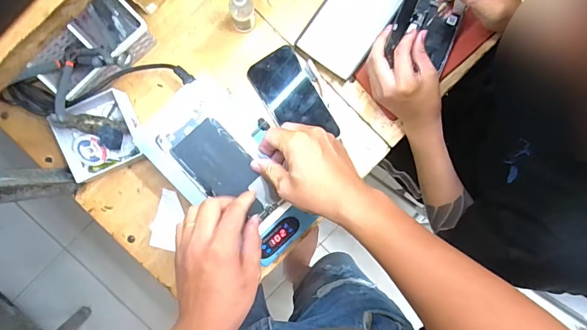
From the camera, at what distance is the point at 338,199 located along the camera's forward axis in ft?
1.217

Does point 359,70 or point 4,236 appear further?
point 4,236

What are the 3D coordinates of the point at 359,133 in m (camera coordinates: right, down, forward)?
(0.102, -0.049, 0.595)

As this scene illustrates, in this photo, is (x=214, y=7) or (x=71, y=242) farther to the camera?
(x=71, y=242)

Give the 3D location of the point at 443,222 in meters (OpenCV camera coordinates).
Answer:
(0.244, 0.094, 0.630)

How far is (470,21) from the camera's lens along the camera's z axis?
57.1cm

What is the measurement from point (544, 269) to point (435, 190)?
0.676 feet

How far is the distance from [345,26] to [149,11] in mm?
289

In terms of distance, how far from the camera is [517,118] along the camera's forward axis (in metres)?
0.627

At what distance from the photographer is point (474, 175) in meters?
0.684

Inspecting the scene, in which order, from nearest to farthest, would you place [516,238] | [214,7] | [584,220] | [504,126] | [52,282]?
1. [584,220]
2. [516,238]
3. [214,7]
4. [504,126]
5. [52,282]

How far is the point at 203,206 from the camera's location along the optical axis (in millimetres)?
399

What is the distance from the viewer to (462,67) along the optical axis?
58.9cm

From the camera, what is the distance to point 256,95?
0.586 m

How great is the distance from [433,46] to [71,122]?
52.7 cm

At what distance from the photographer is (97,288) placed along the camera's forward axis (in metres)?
1.326

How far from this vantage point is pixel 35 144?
1.932ft

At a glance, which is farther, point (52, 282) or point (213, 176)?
point (52, 282)

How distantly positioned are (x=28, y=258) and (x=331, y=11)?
4.331 feet

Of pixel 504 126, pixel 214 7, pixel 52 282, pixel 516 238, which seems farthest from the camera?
pixel 52 282

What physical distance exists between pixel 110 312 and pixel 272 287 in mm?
575

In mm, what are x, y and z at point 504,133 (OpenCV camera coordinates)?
(350, -52, 642)

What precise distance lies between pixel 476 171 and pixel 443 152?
14.5 cm
